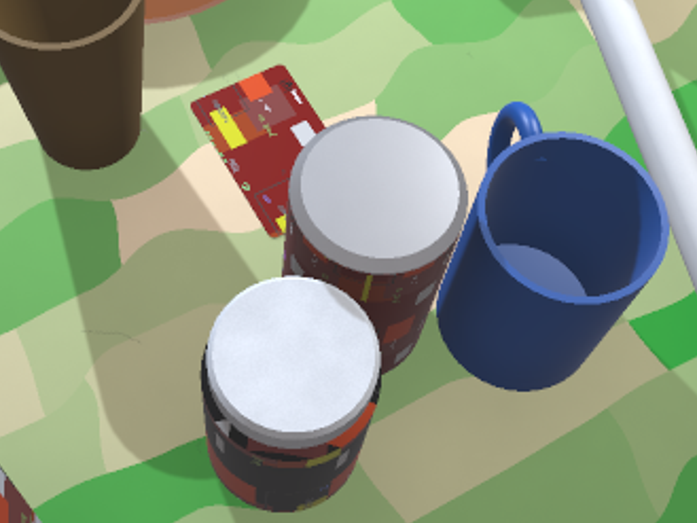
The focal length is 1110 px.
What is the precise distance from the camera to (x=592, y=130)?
569 millimetres

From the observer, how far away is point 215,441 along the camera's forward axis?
423 millimetres

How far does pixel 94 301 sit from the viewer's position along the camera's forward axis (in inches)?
19.89

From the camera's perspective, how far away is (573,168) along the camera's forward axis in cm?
46.4

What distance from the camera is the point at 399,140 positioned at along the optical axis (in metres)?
0.413
